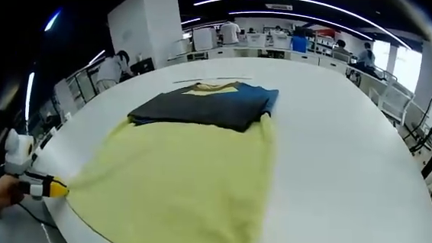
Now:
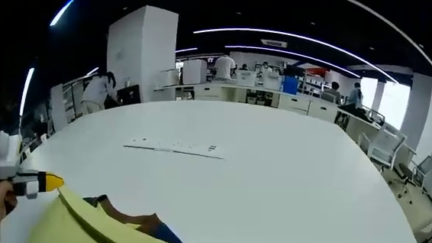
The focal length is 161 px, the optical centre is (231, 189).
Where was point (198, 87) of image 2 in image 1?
[211, 52]
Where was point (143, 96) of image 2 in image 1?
[157, 66]
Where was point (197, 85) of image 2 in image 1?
[209, 50]
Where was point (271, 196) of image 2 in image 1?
[280, 88]
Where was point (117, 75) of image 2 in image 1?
[128, 52]
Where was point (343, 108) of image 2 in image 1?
[352, 65]
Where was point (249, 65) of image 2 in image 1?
[257, 28]
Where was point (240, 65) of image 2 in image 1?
[247, 29]
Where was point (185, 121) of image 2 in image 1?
[215, 68]
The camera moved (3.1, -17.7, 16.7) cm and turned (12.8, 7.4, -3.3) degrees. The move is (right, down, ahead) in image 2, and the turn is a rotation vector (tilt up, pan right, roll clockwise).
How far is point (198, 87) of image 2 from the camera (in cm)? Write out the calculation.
Same point in image 1: (211, 52)
Lens distortion: too large to triangulate
Depth by eye: about 187.4 cm
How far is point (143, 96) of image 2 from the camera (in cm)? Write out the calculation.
Same point in image 1: (157, 66)
Lens distortion: too large to triangulate
Depth by eye: about 201.7 cm
